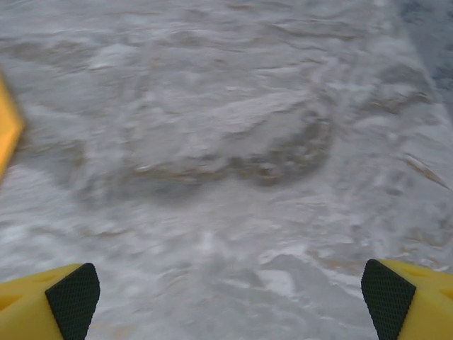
Operator check: the paper plane at pixel 7,131 left or right of TCP? Answer in JSON.
=> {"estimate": "left"}
would 10 cm of forward travel leave the gripper short of the paper plane at pixel 7,131
Answer in JSON.
=> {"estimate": true}
